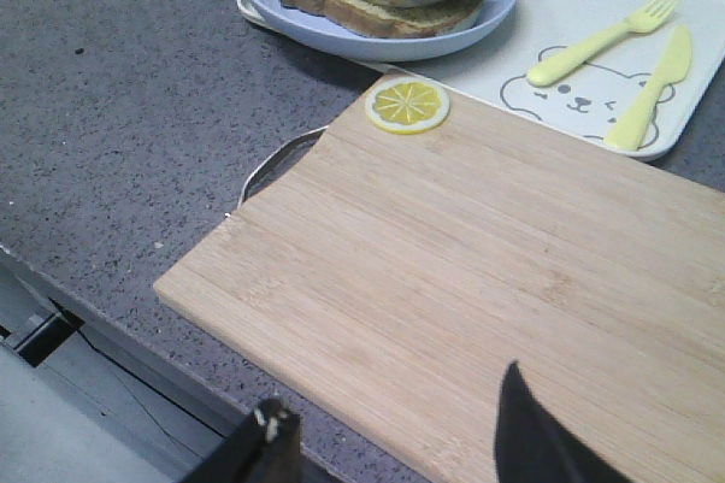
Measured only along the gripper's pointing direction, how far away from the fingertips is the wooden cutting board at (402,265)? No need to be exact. Around 0.22 m forward.
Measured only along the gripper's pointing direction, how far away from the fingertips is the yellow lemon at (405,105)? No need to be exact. Around 0.33 m forward.
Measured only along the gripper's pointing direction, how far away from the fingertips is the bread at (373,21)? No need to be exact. Around 0.38 m forward.
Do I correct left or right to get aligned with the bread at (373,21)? My answer: left.
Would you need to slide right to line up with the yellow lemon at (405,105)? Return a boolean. True
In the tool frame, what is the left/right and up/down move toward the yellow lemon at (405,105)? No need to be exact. In the gripper's own frame, pointing the fingers straight at the yellow lemon at (405,105) calls for a shift of 0.01 m right and 0.04 m up.
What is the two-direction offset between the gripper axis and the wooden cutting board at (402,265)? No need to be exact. Move the gripper 0.01 m right and 0.04 m down.
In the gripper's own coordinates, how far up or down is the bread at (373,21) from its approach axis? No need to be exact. The up/down move of the end effector in its own frame that lines it up with the bread at (373,21) is 0.09 m up.
